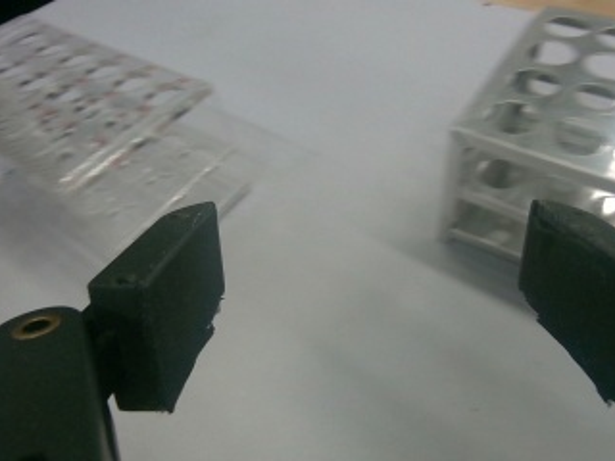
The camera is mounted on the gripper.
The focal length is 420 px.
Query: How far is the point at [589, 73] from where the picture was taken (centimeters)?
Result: 16 centimeters
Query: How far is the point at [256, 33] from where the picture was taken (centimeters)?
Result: 36 centimeters
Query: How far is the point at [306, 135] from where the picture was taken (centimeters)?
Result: 27 centimeters
